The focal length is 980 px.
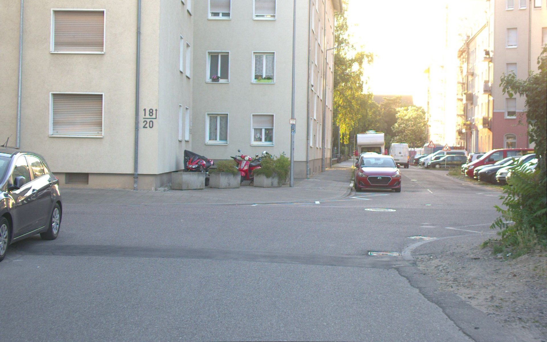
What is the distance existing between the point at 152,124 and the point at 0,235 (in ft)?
65.3

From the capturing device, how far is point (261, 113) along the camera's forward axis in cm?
4880

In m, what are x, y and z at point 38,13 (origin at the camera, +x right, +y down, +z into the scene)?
(-7.73, -5.08, 32.41)

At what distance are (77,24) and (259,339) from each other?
25941mm

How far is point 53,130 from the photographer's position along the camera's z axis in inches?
1278

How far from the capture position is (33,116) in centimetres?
3248

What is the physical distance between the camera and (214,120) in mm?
49138

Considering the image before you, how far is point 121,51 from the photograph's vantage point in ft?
106

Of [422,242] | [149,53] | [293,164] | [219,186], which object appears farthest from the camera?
[293,164]

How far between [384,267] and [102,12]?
21.0 meters

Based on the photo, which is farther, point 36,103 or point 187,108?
point 187,108

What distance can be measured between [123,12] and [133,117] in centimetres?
349

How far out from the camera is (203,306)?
9.92m

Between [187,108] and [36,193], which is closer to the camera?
[36,193]

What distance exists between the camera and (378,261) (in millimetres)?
14546

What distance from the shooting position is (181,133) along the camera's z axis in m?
36.6

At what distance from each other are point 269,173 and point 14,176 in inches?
930

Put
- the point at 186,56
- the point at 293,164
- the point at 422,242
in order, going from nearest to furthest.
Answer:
the point at 422,242, the point at 186,56, the point at 293,164

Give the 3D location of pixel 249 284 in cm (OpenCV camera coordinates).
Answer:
(-26, 139, 1170)

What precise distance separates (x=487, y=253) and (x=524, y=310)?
185 inches

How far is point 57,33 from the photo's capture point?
32411mm

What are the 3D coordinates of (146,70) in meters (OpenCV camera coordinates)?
(-4.15, -3.19, 32.30)

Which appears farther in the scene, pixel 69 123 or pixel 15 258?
pixel 69 123
